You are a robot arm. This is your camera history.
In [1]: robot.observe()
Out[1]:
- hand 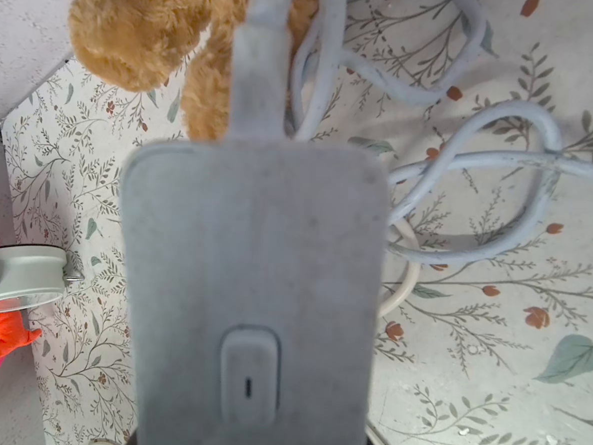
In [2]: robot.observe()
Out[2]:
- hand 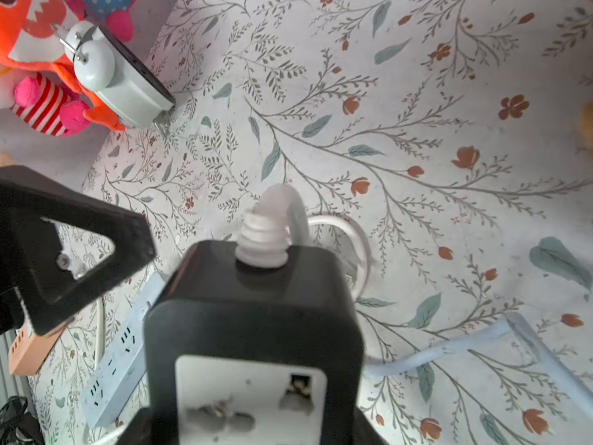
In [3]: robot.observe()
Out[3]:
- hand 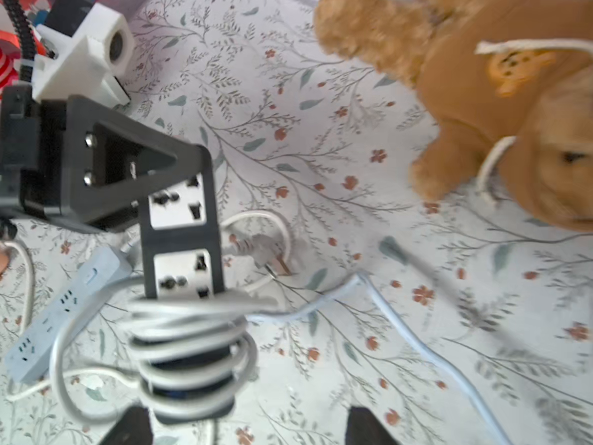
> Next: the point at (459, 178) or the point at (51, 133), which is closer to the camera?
the point at (51, 133)
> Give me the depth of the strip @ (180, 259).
0.193 metres
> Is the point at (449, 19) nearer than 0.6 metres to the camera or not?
yep
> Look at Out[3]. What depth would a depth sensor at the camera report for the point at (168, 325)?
0.173 metres
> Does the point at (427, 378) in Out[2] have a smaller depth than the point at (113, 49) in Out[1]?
nope
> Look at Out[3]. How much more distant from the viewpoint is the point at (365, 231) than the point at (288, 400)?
0.047 metres
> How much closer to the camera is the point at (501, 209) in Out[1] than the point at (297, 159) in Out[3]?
0.185 metres
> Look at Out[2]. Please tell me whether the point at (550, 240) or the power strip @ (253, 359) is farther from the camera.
the point at (550, 240)
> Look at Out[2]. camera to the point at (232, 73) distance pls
0.415 metres
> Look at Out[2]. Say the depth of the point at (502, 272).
0.231 metres
